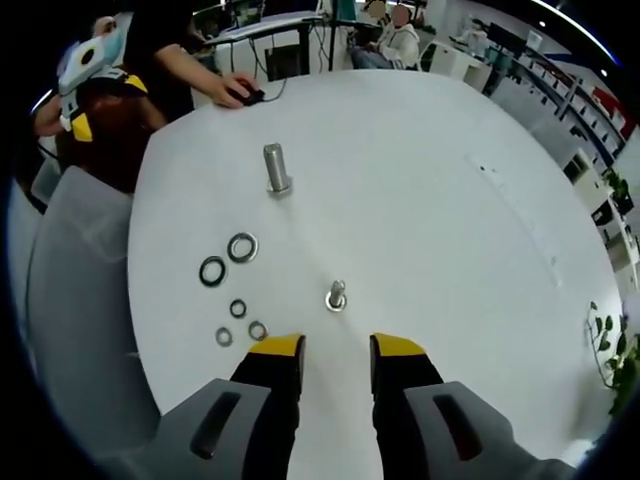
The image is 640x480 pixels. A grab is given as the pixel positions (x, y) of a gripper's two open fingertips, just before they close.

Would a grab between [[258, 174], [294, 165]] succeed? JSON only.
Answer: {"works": true}

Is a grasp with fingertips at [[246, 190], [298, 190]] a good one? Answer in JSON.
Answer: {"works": false, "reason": "misses"}

